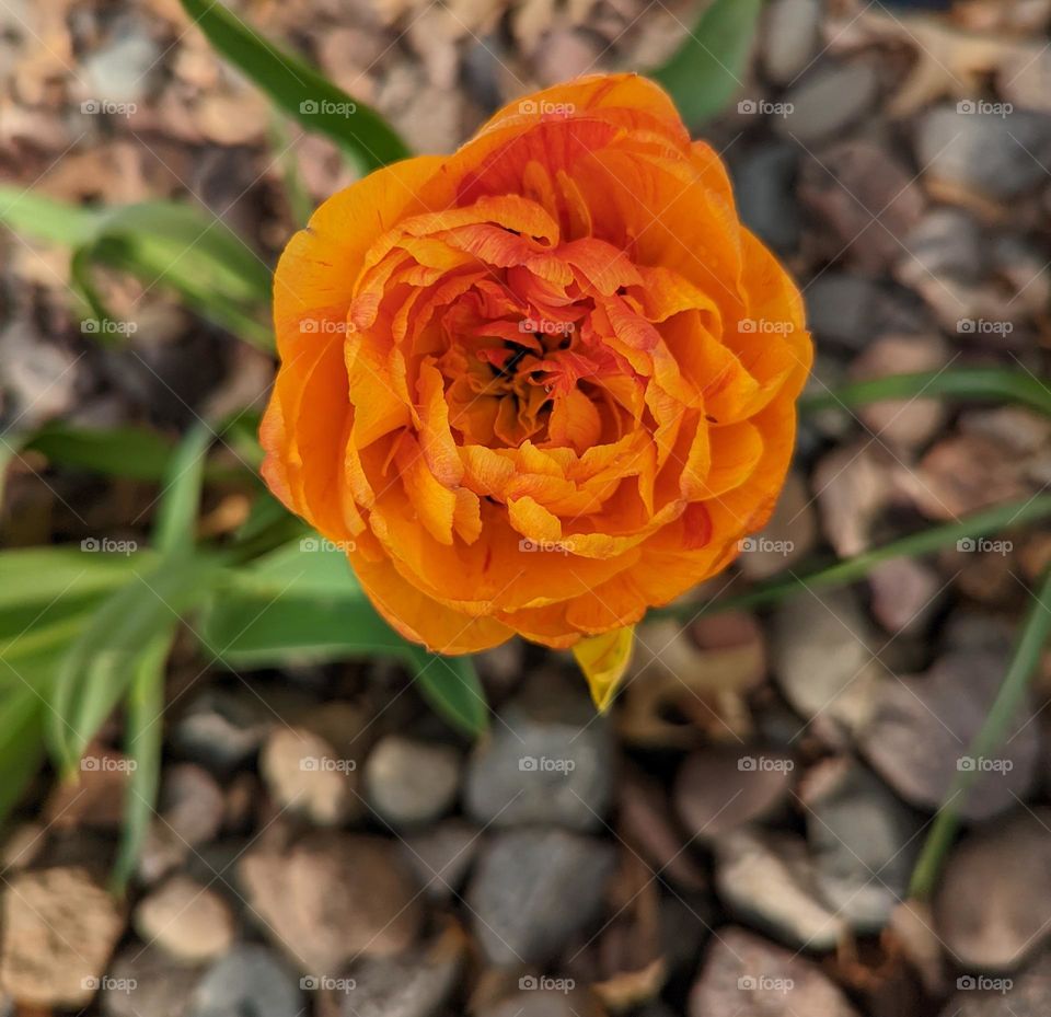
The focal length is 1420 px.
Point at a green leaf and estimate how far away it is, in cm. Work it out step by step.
Pixel: (141, 752)
Edge pixels: (122, 892), (172, 625)
Apparent size = √((172 − 122)² + (892 − 625)²) = 272 px
True size ≈ 5.7 cm
Distance = focal length × true size / apparent size = 1420 × 5.7 / 272 = 29.8 cm
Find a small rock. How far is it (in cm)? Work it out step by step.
Pixel: (332, 899)
Edge pixels: (240, 879), (422, 919)
Apparent size = √((422 − 240)² + (919 − 879)²) = 186 px
True size ≈ 3.9 cm
Distance = focal length × true size / apparent size = 1420 × 3.9 / 186 = 29.8 cm
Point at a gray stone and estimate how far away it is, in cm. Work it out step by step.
Pixel: (944, 736)
Edge pixels: (876, 698), (1034, 779)
Apparent size = √((1034 − 876)² + (779 − 698)²) = 178 px
True size ≈ 3.8 cm
Distance = focal length × true size / apparent size = 1420 × 3.8 / 178 = 30.3 cm
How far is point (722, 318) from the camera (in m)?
0.234
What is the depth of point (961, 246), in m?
0.326
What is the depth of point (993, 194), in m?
0.331
